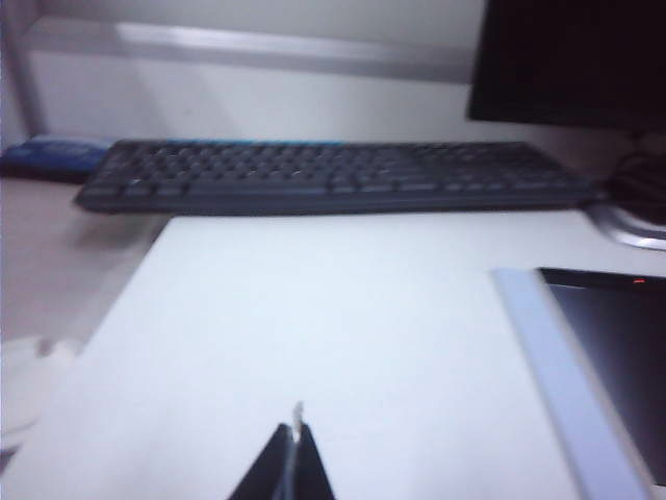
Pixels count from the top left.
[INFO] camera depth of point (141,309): 278 millimetres
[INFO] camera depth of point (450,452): 210 millimetres
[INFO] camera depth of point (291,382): 237 millimetres
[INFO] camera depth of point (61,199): 441 millimetres
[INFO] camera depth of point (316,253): 347 millimetres
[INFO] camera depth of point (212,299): 292 millimetres
